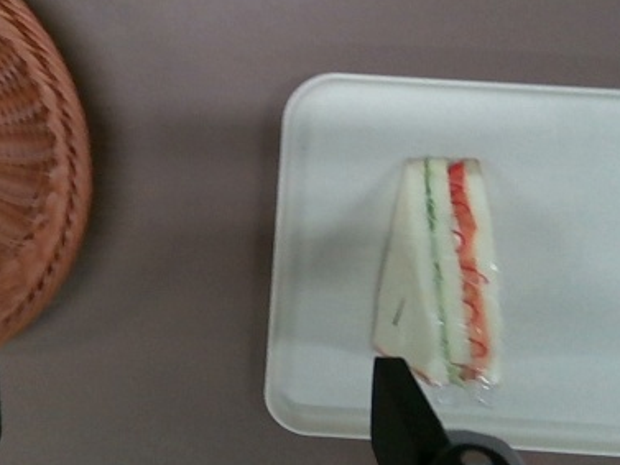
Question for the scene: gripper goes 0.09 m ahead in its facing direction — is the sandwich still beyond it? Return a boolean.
True

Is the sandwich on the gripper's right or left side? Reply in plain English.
The sandwich lies to the gripper's right.

